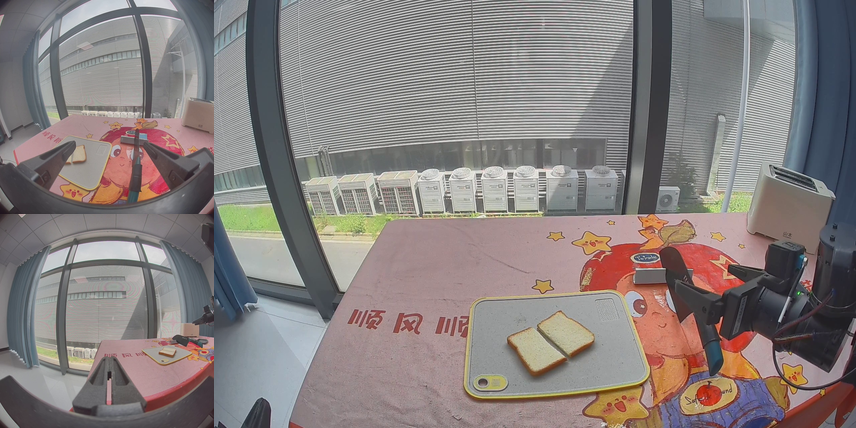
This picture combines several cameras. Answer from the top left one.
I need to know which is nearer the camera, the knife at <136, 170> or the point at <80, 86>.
the knife at <136, 170>
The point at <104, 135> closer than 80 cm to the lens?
yes
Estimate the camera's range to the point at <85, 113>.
121.5 cm
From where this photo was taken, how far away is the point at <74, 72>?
103.9 cm
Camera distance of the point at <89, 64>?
91.7 cm
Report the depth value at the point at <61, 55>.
104.0 cm
